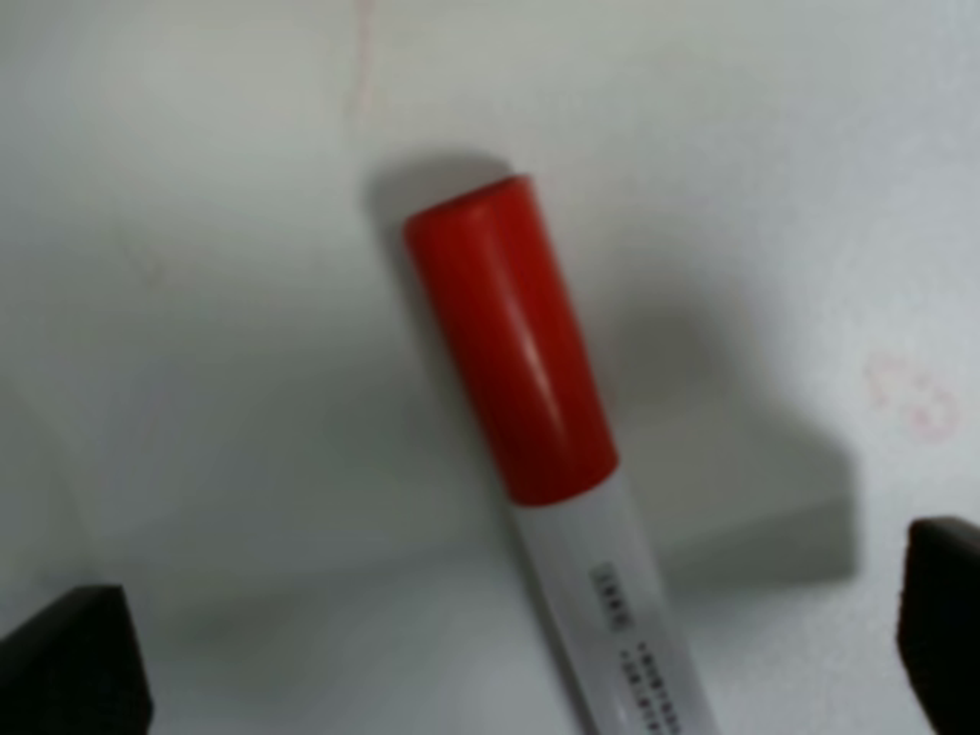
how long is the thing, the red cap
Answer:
1.5 inches
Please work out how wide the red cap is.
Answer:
0.6 inches
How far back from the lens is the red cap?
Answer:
4.2 inches
